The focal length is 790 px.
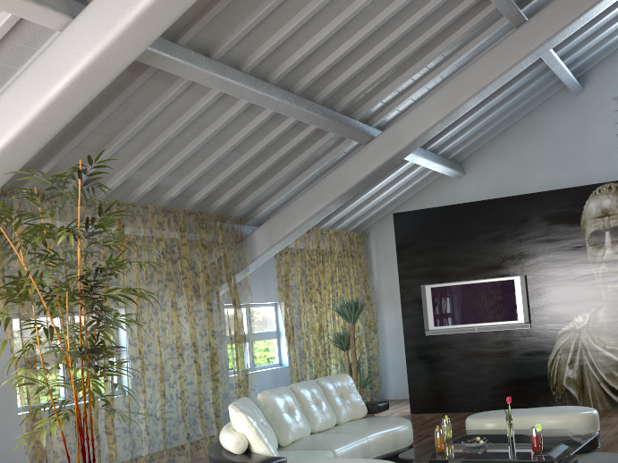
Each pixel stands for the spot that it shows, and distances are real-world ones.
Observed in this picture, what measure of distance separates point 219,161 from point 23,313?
8016mm

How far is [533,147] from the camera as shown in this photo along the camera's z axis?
11.1 metres

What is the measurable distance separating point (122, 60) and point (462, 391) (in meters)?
6.38

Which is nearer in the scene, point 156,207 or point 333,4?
point 333,4

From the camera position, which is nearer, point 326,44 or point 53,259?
point 53,259

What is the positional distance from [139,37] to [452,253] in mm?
5898

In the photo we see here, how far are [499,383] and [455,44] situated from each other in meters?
4.05

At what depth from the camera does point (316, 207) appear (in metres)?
9.05

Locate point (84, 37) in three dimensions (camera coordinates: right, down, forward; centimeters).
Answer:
(-134, -115, 489)

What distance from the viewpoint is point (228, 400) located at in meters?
12.8

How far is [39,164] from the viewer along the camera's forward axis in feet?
21.7

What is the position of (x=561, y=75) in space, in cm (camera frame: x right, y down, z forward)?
(316, -195, 988)

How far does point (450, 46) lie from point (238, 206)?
3.00 m

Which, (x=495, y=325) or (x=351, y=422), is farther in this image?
(x=495, y=325)

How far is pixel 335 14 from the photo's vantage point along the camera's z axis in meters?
6.79

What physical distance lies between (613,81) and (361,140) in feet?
13.8

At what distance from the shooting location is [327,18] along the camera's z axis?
6.78 metres

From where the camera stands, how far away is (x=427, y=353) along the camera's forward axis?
9962mm

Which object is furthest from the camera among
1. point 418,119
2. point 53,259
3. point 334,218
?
point 334,218

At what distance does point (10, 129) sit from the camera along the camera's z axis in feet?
16.9

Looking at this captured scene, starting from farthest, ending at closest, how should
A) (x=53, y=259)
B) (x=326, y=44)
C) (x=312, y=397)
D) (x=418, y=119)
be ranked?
(x=418, y=119) > (x=326, y=44) > (x=312, y=397) > (x=53, y=259)

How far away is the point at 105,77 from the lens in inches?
200

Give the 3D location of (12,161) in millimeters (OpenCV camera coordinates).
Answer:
(-1957, -460, 5387)
